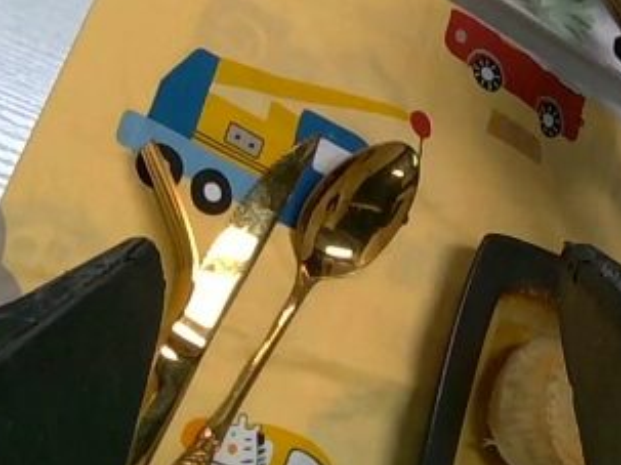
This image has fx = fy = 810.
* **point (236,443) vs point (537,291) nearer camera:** Point (236,443)
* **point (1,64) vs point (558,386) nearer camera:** Point (1,64)
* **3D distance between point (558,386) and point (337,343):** 99 mm
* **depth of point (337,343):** 349 mm
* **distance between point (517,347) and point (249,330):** 132 mm
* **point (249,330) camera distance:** 330 mm
